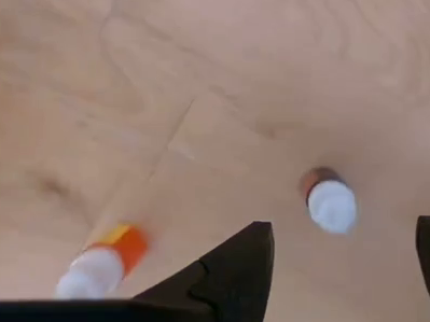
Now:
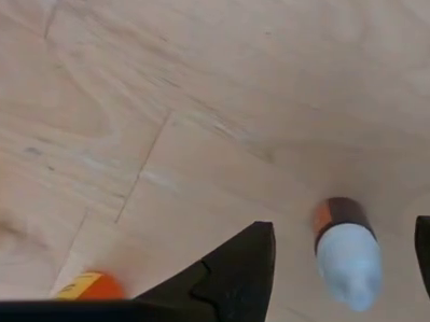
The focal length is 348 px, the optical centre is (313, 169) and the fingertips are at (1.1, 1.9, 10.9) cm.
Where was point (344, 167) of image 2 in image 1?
[327, 143]
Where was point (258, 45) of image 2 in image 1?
[263, 49]
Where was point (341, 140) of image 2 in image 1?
[324, 122]
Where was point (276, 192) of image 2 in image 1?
[275, 162]
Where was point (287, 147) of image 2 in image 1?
[284, 127]
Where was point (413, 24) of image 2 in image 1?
[378, 38]
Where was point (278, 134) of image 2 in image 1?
[277, 117]
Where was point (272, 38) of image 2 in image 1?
[274, 43]
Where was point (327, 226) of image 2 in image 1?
[314, 184]
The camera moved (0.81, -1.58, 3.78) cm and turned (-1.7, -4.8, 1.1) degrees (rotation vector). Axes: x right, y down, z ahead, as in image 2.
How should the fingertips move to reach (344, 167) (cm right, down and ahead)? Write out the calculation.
In image 1: (327, 143)
Lens distortion: small
Corrected for the turn = (327, 143) rotated by (1.7, 4.8, -1.1) degrees = (356, 132)
Parallax in y = 132 - 167 = -35 px
Pixels from centre = 132 - 169 = -37 px
Depth = (focal length * move down - pixels from centre * move ahead) / parallax = (348 * (-1.58) - (-37) * 3.78) / (-35) = (-549.84 - (-139.86)) / (-35) = -409.98 / (-35) = 11.7 cm
Right of the camera = (x - centre x) * depth / focal length = (344 - 313) * 11.7 / 348 = 1.0 cm
Down from the camera = (y - centre y) * depth / focal length = (167 - 169) * 11.7 / 348 = -0.1 cm
From the fingertips = (right, down, depth) - fingertips = (1.0, -0.1, 11.7) - (1.1, 1.9, 10.9) = (-0.1, -2.0, 0.8) cm
Between the fingers? maybe
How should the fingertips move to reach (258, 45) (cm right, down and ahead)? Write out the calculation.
In image 1: (263, 49)
Lens distortion: small
Corrected for the turn = (263, 49) rotated by (1.7, 4.8, -1.1) degrees = (290, 39)
Parallax in x = 290 - 258 = 32 px
Pixels from centre = 290 - 313 = -23 px
Depth = (focal length * move right - pixels from centre * move ahead) / parallax = (348 * 0.81 - (-23) * 3.78) / 32 = (281.88 - (-86.94)) / 32 = 368.82 / 32 = 11.5 cm
Right of the camera = (x - centre x) * depth / focal length = (258 - 313) * 11.5 / 348 = -1.8 cm
Down from the camera = (y - centre y) * depth / focal length = (45 - 169) * 11.5 / 348 = -4.1 cm
From the fingertips = (right, down, depth) - fingertips = (-1.8, -4.1, 11.5) - (1.1, 1.9, 10.9) = (-2.9, -6.0, 0.6) cm
Between the fingers? no
